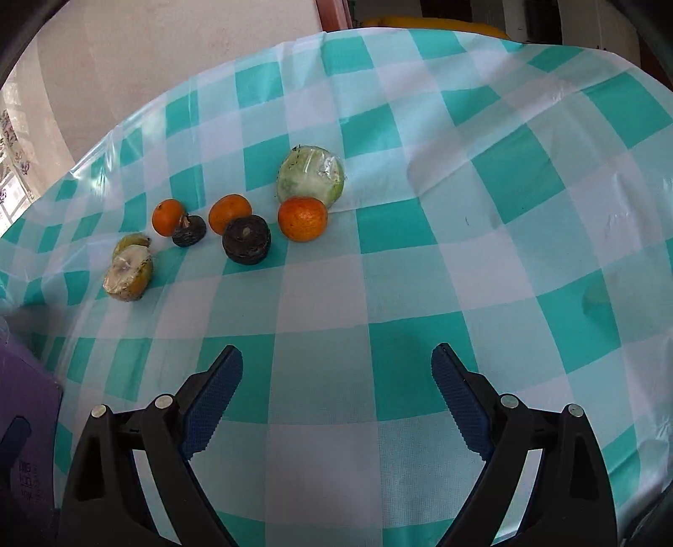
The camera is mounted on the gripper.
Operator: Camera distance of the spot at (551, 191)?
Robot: Close to 11.6 cm.
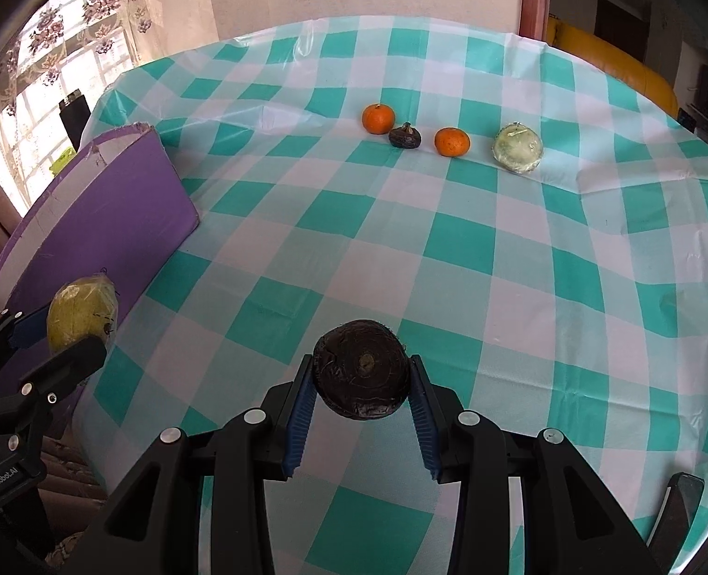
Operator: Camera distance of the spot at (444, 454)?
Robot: Close to 6.6 cm.
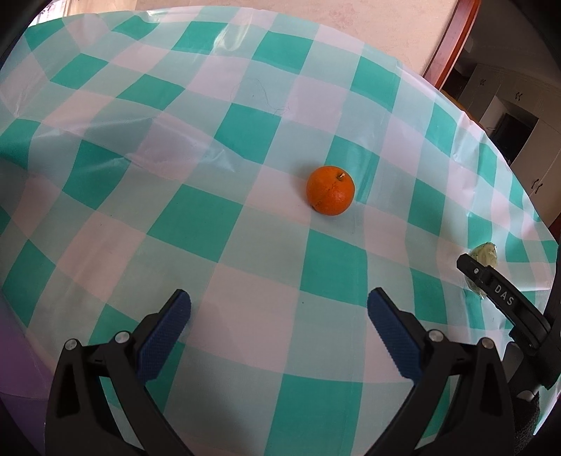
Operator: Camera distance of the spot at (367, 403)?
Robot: Close to 10.0 cm.
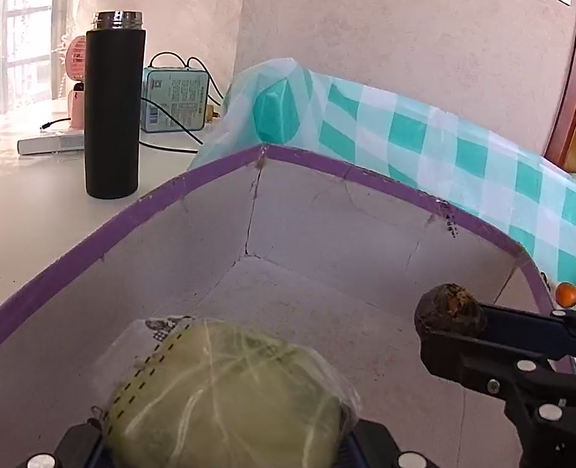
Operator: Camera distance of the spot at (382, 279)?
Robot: Close to 34.0 cm.
